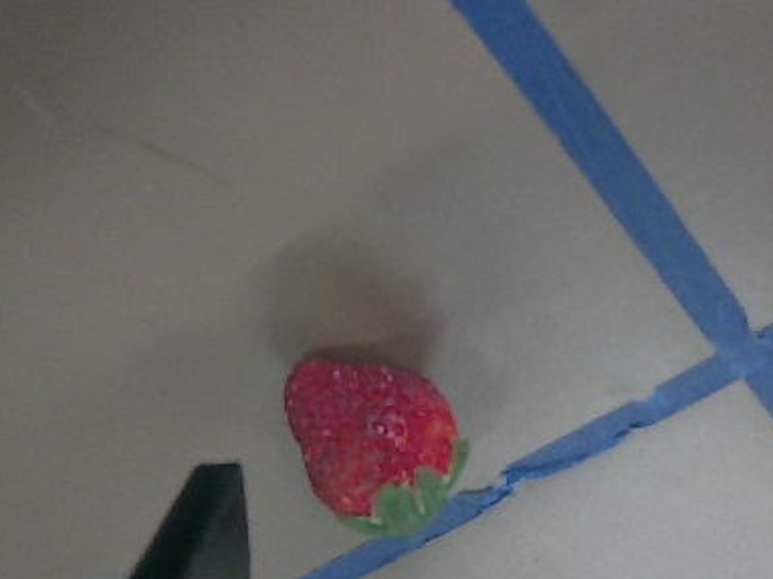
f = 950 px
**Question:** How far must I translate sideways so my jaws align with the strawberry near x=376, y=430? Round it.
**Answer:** 3 centimeters left

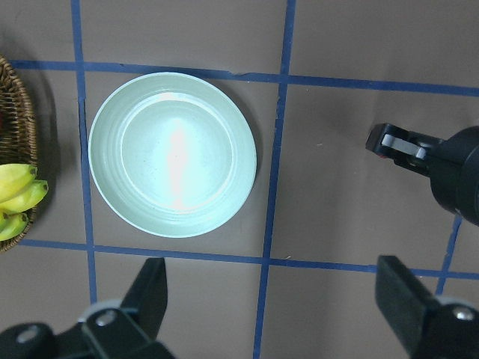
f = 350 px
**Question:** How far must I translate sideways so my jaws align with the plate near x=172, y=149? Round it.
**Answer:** 11 centimeters left

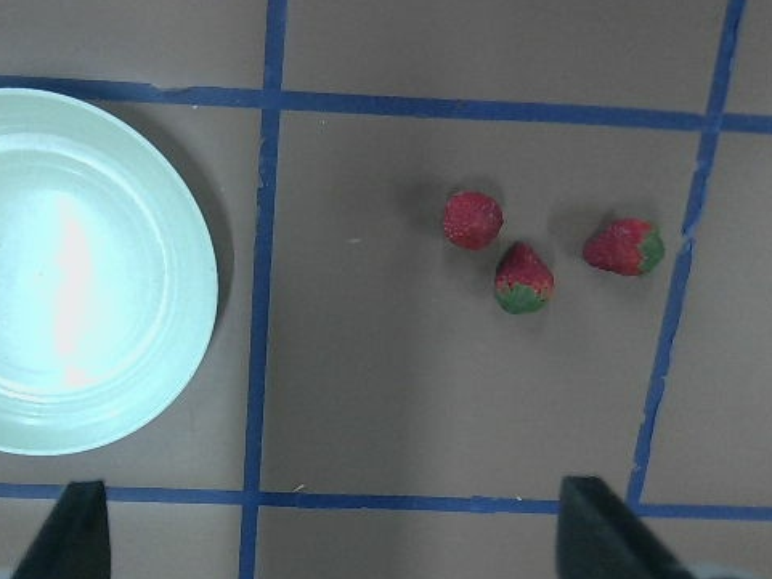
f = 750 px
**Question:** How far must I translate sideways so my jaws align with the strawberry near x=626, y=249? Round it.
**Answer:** 17 centimeters right

